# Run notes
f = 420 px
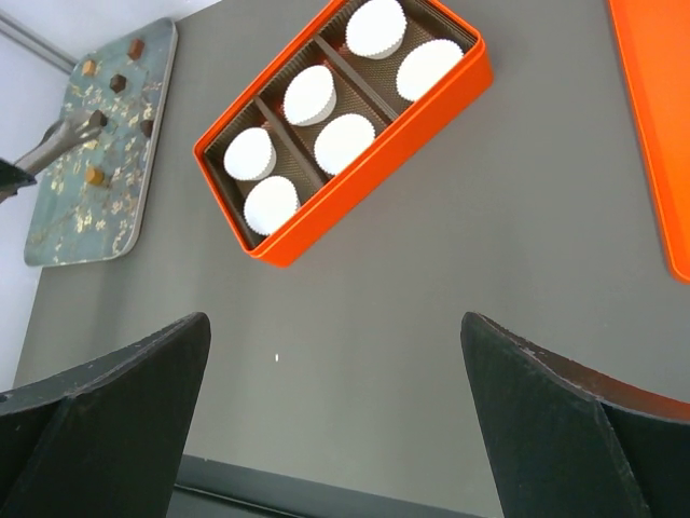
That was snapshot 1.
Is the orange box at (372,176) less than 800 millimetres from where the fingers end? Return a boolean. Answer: True
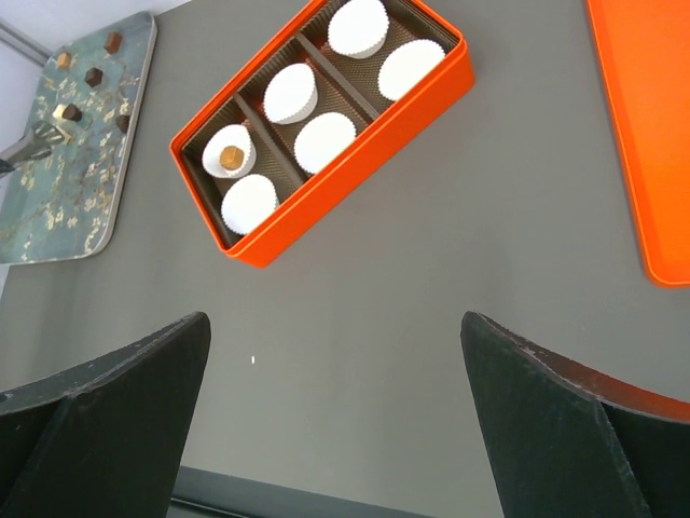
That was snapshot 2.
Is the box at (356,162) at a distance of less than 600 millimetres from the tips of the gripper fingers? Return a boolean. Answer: True
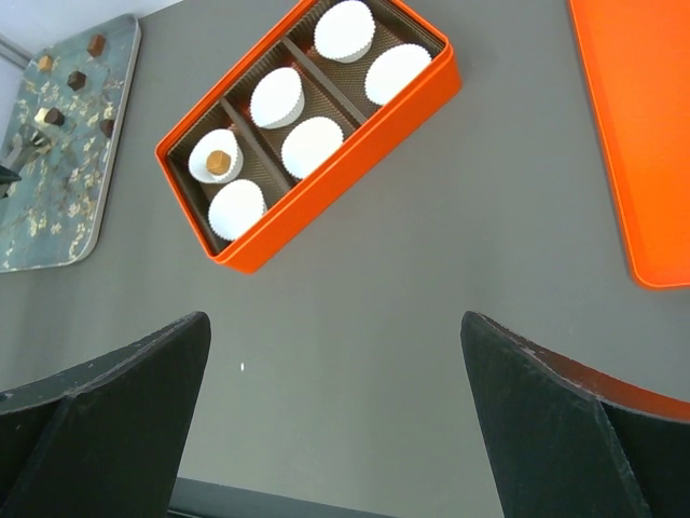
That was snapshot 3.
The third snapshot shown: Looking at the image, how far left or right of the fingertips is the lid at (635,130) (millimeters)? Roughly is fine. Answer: Around 253 millimetres to the right.
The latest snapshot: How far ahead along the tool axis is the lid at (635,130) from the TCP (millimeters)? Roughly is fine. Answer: 235 millimetres forward.
